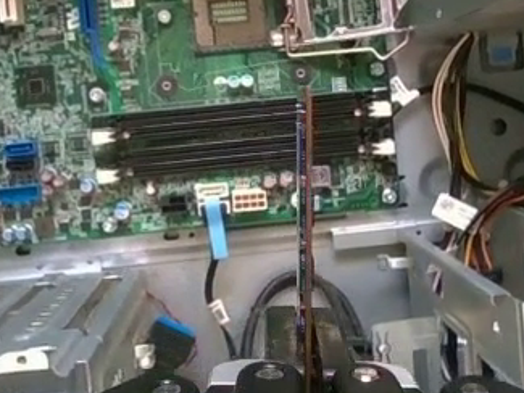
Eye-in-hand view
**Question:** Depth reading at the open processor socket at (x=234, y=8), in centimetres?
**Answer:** About 34.5 cm.

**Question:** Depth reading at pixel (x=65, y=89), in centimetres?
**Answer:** About 34.8 cm.

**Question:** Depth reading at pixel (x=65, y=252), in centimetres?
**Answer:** About 36.9 cm.

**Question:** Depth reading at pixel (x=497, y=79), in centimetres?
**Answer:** About 36.7 cm.

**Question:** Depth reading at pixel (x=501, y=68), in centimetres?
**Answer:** About 36.6 cm.

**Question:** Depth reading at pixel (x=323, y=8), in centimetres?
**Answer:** About 34.7 cm.

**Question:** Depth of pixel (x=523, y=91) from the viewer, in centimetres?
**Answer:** About 36.9 cm.

